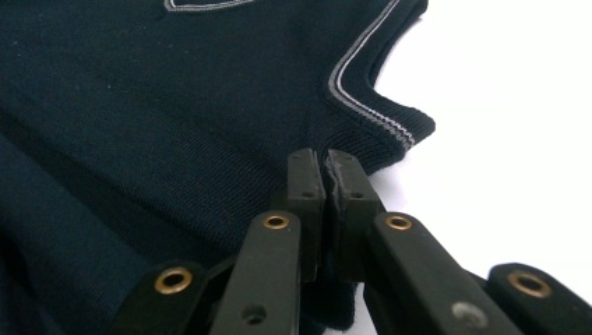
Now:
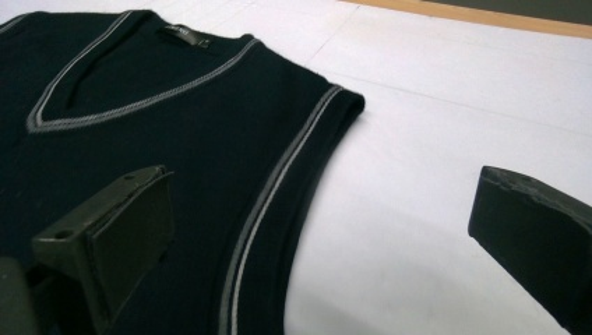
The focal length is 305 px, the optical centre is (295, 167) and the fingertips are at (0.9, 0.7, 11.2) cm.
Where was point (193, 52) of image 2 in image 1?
out of view
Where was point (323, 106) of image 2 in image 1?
[394, 3]
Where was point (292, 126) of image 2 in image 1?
[369, 15]
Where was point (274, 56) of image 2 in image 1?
out of view
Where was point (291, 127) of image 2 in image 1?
[368, 16]
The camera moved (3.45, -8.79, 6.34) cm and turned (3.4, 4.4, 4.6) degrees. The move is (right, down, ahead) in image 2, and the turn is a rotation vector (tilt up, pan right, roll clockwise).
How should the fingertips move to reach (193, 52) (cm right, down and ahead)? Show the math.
Match in image 1: out of view, so can't triangulate
Depth by eye ~ 26.5 cm
Right of the camera = (x - centre x) * depth / focal length = (193 - 295) * 26.5 / 305 = -8.9 cm
Down from the camera = (y - centre y) * depth / focal length = (52 - 167) * 26.5 / 305 = -10.0 cm
From the fingertips = (right, down, depth) - fingertips = (-8.9, -10.0, 26.5) - (0.9, 0.7, 11.2) = (-9.8, -10.7, 15.3) cm
Would the fingertips close on that exact spot? no
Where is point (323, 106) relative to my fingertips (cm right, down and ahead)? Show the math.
Match in image 1: (394, 3)
Lens distortion: small
With the camera's turn undone = (394, 3) rotated by (-3.4, -4.4, -4.6) degrees = (354, 22)
Disparity in y = 22 - 106 = -84 px
Pixels from centre = 22 - 167 = -145 px
Depth = (focal length * move down - pixels from centre * move ahead) / disparity = (305 * (-8.79) - (-145) * 6.34) / (-84) = (-2680.95 - (-919.3)) / (-84) = -1761.65 / (-84) = 21.0 cm
Right of the camera = (x - centre x) * depth / focal length = (323 - 295) * 21.0 / 305 = 1.9 cm
Down from the camera = (y - centre y) * depth / focal length = (106 - 167) * 21.0 / 305 = -4.2 cm
From the fingertips = (right, down, depth) - fingertips = (1.9, -4.2, 21.0) - (0.9, 0.7, 11.2) = (1.0, -4.9, 9.8) cm
Would the fingertips close on that exact spot? no
